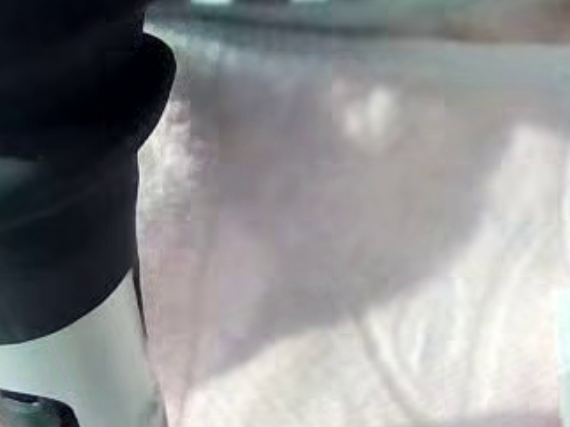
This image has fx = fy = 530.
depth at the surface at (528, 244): 0.201m
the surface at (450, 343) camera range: 0.194m
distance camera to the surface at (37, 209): 0.058m
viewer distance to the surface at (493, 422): 0.197m
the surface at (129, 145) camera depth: 0.062m
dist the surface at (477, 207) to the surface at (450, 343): 0.047m
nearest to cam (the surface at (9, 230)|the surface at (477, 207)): the surface at (9, 230)
